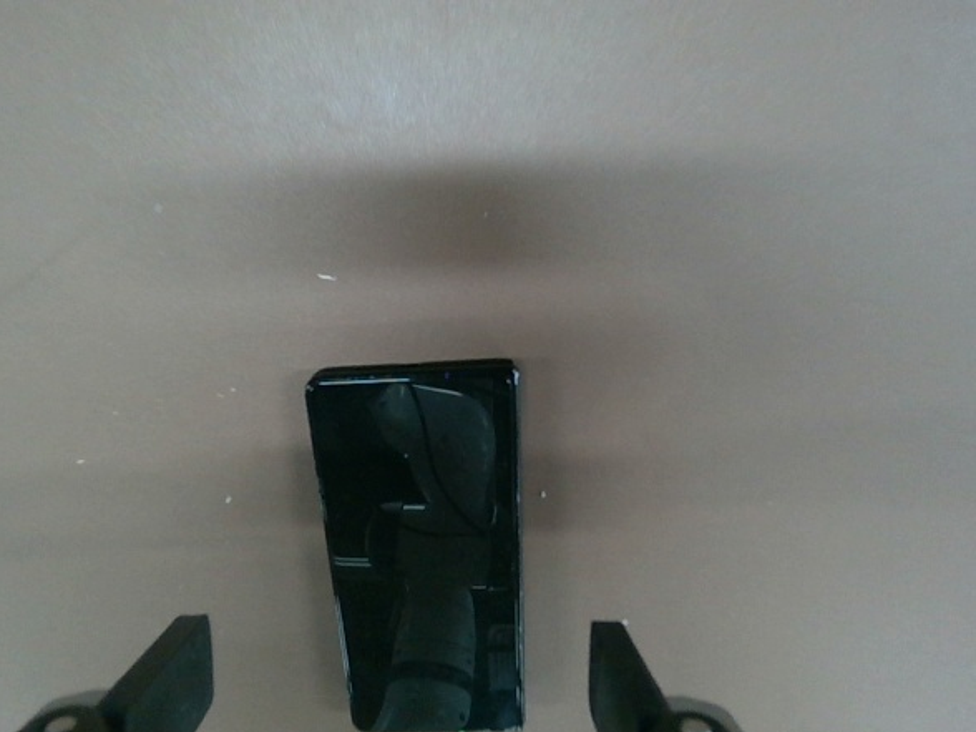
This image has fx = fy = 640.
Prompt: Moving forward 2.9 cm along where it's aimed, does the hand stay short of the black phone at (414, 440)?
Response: Yes

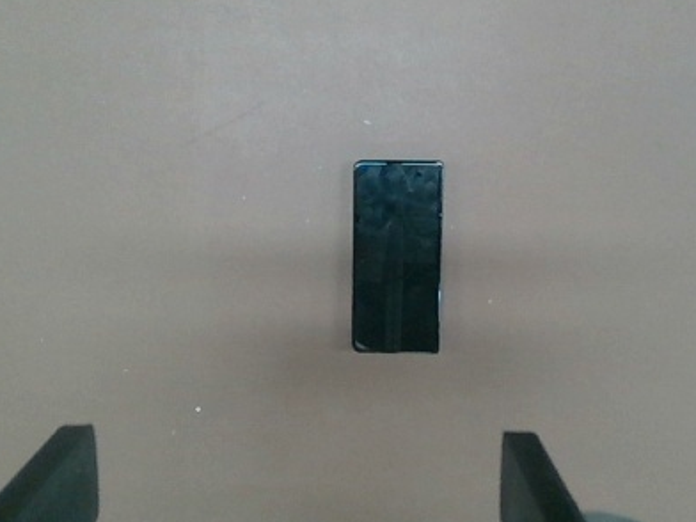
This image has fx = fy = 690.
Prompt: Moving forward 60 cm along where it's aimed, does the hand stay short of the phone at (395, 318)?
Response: No

